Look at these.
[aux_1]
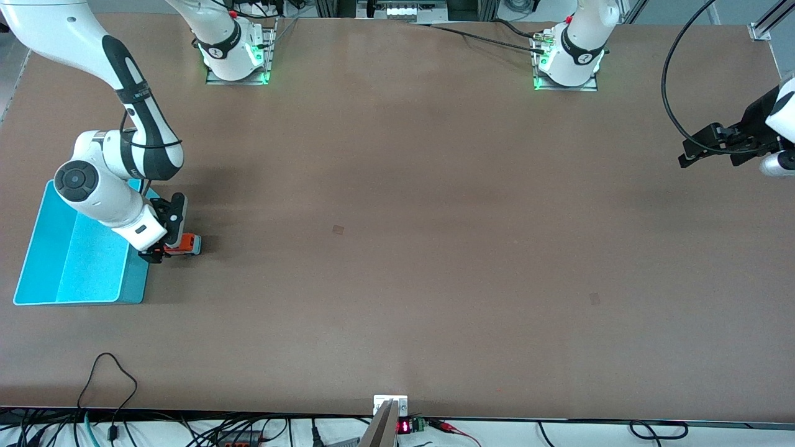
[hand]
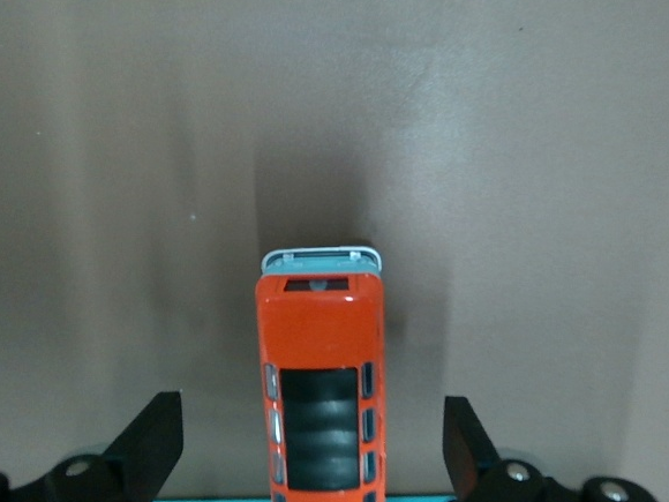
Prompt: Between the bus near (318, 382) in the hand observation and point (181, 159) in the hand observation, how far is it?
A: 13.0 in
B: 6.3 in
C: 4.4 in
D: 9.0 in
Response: C: 4.4 in

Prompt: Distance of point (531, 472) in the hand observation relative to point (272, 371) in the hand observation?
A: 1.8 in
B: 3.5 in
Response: B: 3.5 in

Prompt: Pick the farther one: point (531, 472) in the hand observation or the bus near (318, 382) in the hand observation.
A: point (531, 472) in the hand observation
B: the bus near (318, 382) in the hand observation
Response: B: the bus near (318, 382) in the hand observation

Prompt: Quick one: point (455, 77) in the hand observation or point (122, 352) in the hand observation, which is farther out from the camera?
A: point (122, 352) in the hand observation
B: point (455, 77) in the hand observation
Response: A: point (122, 352) in the hand observation

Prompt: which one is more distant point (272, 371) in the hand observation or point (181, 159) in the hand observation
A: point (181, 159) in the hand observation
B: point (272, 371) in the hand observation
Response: A: point (181, 159) in the hand observation

